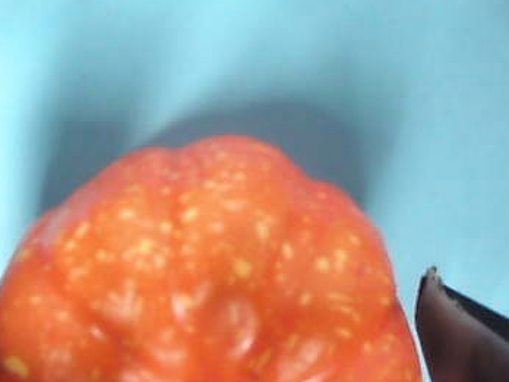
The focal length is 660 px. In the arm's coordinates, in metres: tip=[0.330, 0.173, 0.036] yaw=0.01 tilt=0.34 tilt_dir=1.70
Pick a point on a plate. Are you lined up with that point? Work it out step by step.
Plate: pixel (9, 3)
Where the gripper would land: (188, 293)
Error right in the picture ~ -0.042 m
Error up in the picture ~ 0.062 m
Picture right, in the arm's axes = (cos(yaw), sin(yaw)) = (cos(0.01), sin(0.01)) = (1.000, 0.010)
Picture up, in the arm's axes = (-sin(yaw), cos(yaw)) = (-0.010, 1.000)
Move = error right * picture right + error up * picture up = -0.042 * (1.000, 0.010) + 0.062 * (-0.010, 1.000) = (-0.043, 0.062) m
New position = tip + move = (0.330, 0.173) + (-0.043, 0.062) = (0.287, 0.235) m
Length of the move = sqrt((-0.043)**2 + 0.062**2) = 0.075 m
Lined up (within 0.02 m)? 0.075 >= 0.02, so no
